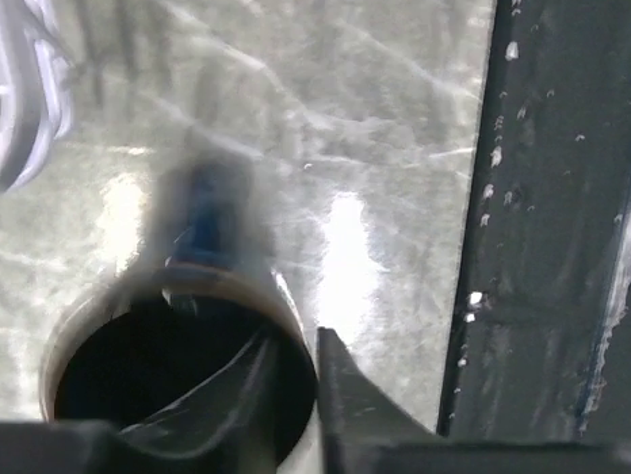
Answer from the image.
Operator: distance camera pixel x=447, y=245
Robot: Around 21 centimetres.
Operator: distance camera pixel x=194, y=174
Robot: Around 19 centimetres.
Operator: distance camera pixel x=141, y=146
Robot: Around 19 centimetres.
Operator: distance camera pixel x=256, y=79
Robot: Around 19 centimetres.
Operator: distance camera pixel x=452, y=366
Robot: Around 22 centimetres.
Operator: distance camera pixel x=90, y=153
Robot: Around 19 centimetres.
